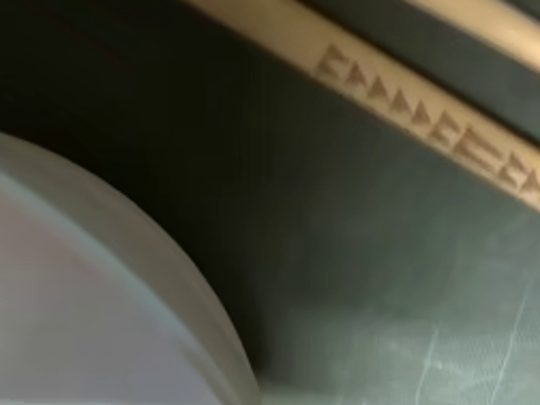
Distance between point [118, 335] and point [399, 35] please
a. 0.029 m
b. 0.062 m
b.
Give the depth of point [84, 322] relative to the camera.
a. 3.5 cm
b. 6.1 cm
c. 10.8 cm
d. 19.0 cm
c.
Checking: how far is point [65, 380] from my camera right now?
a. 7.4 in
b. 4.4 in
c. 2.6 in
b.
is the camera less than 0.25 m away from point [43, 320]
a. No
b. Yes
b.
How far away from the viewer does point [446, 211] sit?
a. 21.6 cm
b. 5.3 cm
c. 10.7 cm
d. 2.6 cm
c.
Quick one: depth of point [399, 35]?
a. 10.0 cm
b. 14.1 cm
a.
